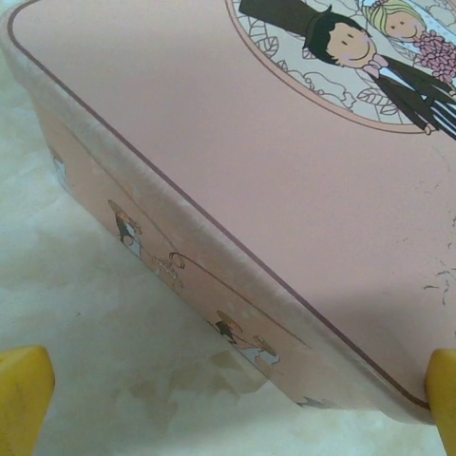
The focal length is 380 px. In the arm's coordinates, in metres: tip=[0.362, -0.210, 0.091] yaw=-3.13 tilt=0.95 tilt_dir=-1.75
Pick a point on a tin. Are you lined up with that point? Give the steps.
Tin: pixel (223, 190)
Where the gripper would land if lowered straight down: (191, 389)
Gap right in the picture ~ -0.006 m (measured parallel to the ground, though from here the point appears right of the landing spot)
Gap up in the picture ~ 0.046 m
Picture right, in the arm's axes = (cos(yaw), sin(yaw)) = (cos(-3.13), sin(-3.13)) = (-1.000, -0.012)
Picture up, in the arm's axes = (-sin(yaw), cos(yaw)) = (0.012, -1.000)
Move = gap right * picture right + gap up * picture up = -0.006 * (-1.000, -0.012) + 0.046 * (0.012, -1.000) = (0.007, -0.046) m
Goal = tip + move = (0.362, -0.210) + (0.007, -0.046) = (0.369, -0.256) m
Distance to move = sqrt(0.007**2 + (-0.046)**2) = 0.047 m
Lined up (within 0.02 m)? 0.047 >= 0.02, so no
